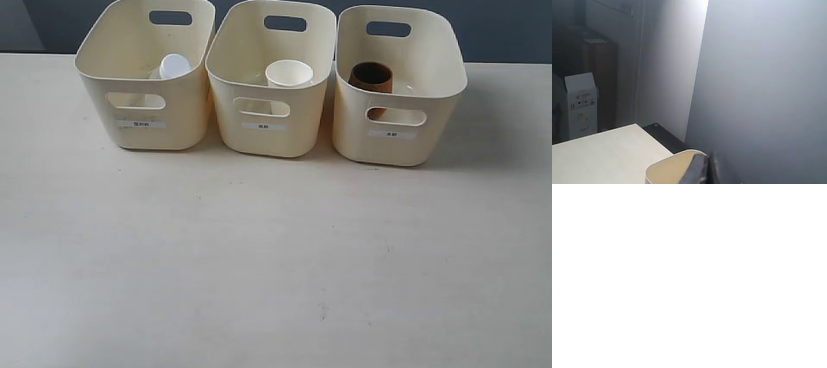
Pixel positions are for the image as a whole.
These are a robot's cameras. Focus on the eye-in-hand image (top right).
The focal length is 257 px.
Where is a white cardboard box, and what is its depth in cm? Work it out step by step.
Location: (580, 105)
Edge pixels: (567, 107), (597, 104)
Apparent size = sqrt((597 - 567)^2 + (107 - 104)^2) = 30 px
Actual size ≈ 21.9 cm
Distance from the camera = focal length * actual size / apparent size = 257 * 21.9 / 30 = 187.6 cm
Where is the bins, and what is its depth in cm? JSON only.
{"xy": [661, 171], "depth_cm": 89.0}
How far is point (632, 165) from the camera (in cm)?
102.4
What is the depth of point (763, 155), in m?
1.208
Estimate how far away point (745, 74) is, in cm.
118.5
